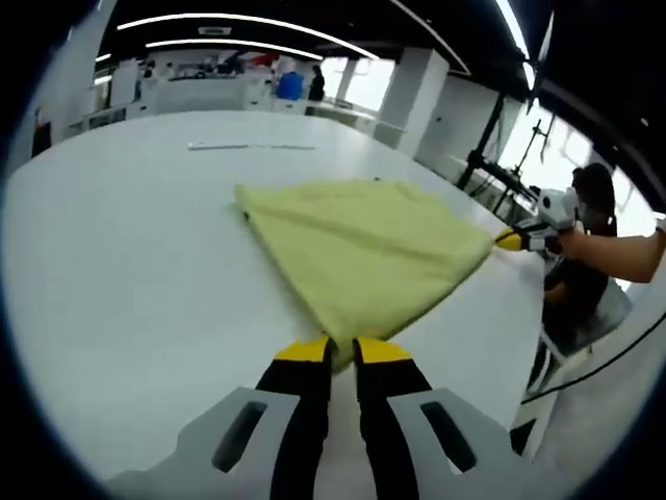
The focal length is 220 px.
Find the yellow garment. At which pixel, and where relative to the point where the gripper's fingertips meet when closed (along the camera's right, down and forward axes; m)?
(359, 245), offset (0.020, -0.051, 0.086)

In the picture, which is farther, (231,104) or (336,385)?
(231,104)

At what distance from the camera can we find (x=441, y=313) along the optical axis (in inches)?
7.49

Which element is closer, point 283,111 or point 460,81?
point 283,111

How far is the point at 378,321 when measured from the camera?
0.152m

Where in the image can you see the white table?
(125, 272)

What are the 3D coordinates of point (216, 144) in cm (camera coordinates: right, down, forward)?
(-25.7, -21.0, 36.9)

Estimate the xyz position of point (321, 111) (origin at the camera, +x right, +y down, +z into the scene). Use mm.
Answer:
(-313, -2052, 2935)

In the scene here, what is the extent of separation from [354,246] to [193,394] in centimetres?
17.8

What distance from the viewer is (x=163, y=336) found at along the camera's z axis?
0.100 meters

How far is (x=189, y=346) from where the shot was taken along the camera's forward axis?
10.5 cm

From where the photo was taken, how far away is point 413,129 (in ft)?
11.908

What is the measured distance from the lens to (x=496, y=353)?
0.164 m

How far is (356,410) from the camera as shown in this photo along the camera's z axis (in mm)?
106

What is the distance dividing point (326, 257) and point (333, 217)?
0.232 ft

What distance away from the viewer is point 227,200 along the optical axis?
0.233 meters

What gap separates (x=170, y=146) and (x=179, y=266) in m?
0.355

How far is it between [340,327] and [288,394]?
72 mm

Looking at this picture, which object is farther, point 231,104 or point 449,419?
point 231,104
